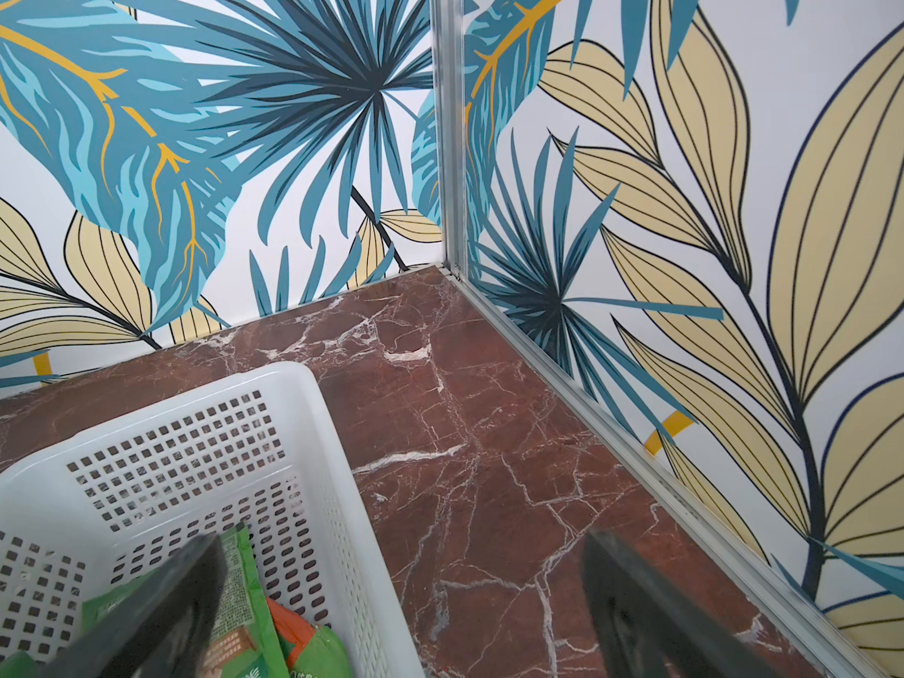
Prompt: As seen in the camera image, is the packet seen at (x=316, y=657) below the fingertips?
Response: Yes.

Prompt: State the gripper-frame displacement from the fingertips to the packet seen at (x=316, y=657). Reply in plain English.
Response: Move 6.0 cm to the left, 22.1 cm down and 8.1 cm forward.

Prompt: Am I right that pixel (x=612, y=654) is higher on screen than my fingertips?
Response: No.

